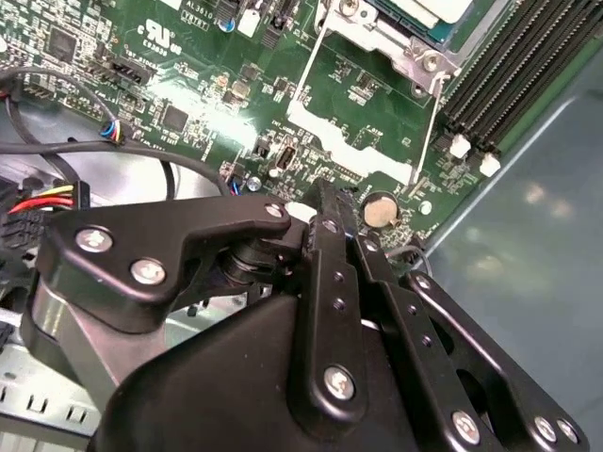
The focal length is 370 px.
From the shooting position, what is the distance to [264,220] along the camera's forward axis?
0.345ft

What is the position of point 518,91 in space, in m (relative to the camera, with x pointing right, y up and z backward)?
(0.108, 0.065, -0.182)

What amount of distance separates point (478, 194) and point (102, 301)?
0.661 feet

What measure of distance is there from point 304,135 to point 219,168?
0.166ft

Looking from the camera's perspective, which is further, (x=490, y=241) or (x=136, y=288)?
(x=490, y=241)

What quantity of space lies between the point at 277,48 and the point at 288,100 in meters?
0.024

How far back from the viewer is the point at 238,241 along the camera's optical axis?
0.105 metres

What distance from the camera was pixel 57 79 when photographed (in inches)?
7.09

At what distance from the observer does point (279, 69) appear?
0.179m

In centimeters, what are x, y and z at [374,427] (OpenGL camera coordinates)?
(1.3, -3.6, -6.6)

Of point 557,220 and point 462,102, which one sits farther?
point 462,102

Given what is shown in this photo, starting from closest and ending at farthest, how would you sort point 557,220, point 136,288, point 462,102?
point 136,288 < point 557,220 < point 462,102

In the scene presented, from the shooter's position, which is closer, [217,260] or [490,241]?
[217,260]

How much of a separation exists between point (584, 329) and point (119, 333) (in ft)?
0.495

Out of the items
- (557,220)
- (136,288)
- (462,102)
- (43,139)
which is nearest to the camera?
(136,288)

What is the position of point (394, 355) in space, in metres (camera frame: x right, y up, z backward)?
(0.021, -0.030, -0.084)

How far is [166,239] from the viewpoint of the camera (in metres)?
0.079

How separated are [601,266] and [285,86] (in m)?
0.152

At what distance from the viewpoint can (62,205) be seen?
17.3cm

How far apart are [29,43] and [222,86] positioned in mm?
90

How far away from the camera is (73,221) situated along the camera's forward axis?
0.230ft

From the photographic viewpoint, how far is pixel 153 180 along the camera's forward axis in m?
0.223

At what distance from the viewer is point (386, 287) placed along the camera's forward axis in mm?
101
